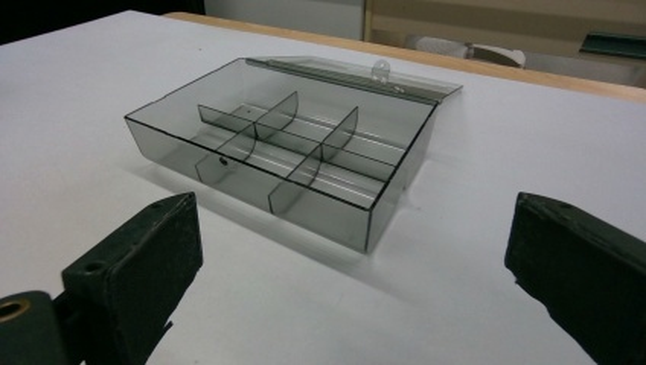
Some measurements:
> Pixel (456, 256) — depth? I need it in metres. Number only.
0.188
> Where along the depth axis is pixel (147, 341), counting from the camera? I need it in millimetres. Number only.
66
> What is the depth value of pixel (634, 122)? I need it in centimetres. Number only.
29.0
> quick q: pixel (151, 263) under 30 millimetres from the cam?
no
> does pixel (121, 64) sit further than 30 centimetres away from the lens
yes
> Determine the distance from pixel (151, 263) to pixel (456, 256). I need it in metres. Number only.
0.166
